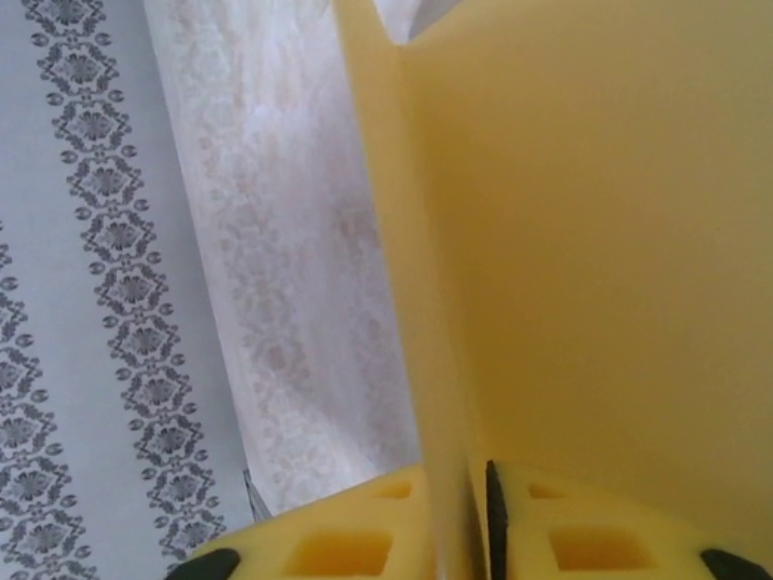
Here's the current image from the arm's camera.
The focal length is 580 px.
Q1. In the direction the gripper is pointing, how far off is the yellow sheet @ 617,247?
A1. Still 23 millimeters.

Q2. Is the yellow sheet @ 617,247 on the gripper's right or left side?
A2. Going by the photo, right.

